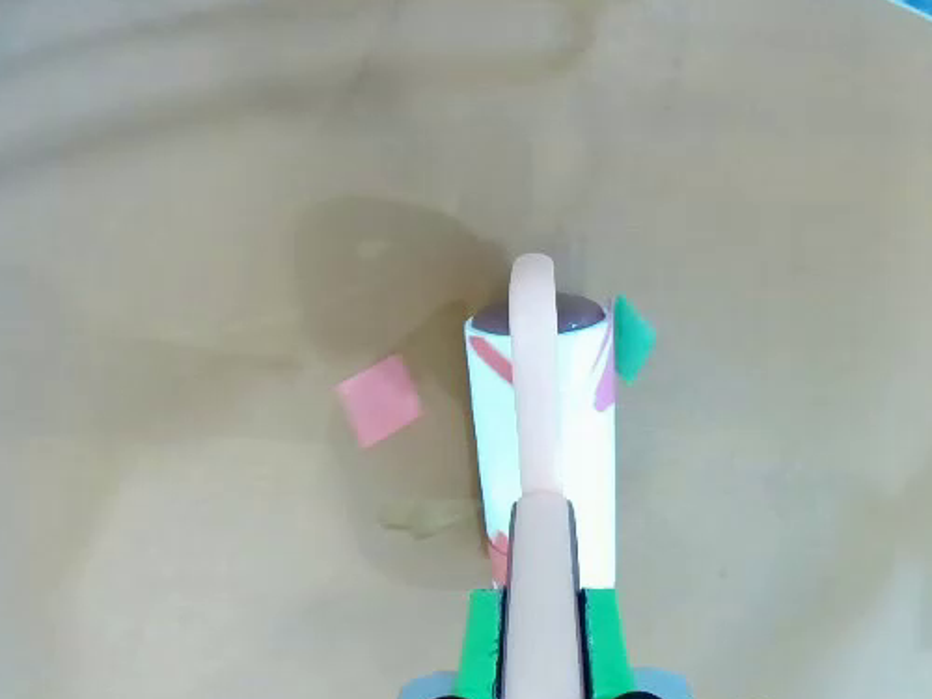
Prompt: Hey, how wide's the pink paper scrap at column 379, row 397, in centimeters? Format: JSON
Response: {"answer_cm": 2.4}

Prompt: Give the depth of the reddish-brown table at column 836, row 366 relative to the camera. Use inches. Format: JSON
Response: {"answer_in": 12.2}

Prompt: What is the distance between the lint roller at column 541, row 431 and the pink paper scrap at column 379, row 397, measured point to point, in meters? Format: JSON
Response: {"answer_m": 0.076}

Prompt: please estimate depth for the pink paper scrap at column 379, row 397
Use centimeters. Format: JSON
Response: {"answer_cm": 21.4}

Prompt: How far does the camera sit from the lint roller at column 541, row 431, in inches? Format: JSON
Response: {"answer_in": 6.3}

